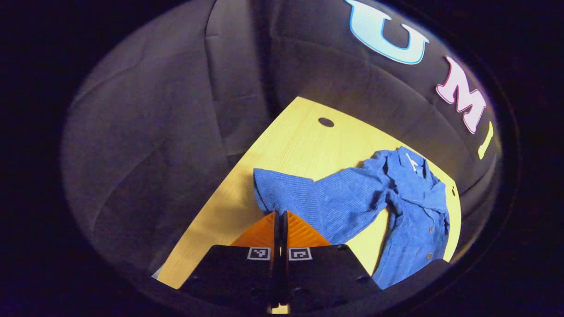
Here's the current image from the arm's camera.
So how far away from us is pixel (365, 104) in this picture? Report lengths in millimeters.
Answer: ~456 millimeters
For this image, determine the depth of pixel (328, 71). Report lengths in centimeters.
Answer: ~41.1 centimeters
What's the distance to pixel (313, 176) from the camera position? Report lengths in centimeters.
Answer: ~27.5 centimeters
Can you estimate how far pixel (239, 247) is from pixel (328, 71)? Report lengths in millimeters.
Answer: ~564 millimeters
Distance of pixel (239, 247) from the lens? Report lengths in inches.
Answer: ~2.8 inches
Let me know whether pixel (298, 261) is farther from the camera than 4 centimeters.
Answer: yes
